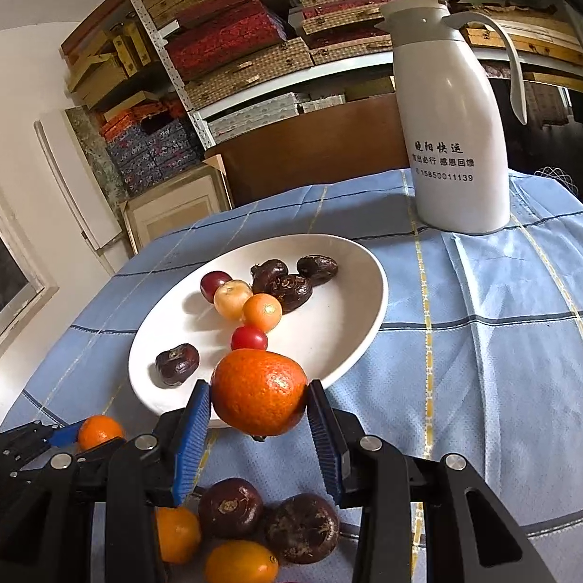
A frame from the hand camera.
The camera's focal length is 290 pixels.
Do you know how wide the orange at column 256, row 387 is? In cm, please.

roughly 3.8 cm

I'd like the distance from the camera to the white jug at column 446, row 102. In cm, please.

roughly 20.0 cm

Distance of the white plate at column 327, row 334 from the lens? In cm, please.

roughly 24.4 cm

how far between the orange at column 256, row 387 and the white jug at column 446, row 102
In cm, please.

roughly 33.3 cm

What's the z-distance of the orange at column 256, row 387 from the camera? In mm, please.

roughly 110 mm

